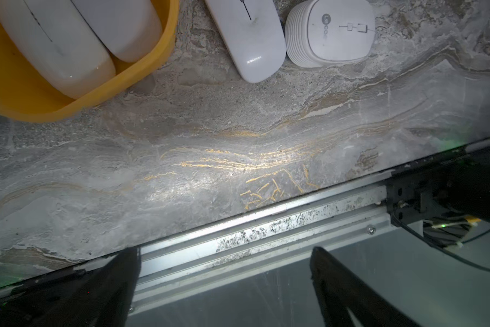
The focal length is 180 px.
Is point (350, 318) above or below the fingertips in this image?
below
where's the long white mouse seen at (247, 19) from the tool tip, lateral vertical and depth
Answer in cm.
right by 2.1 centimeters, up by 11.7 centimeters, forward by 14.7 centimeters
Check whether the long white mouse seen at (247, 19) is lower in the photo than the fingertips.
no
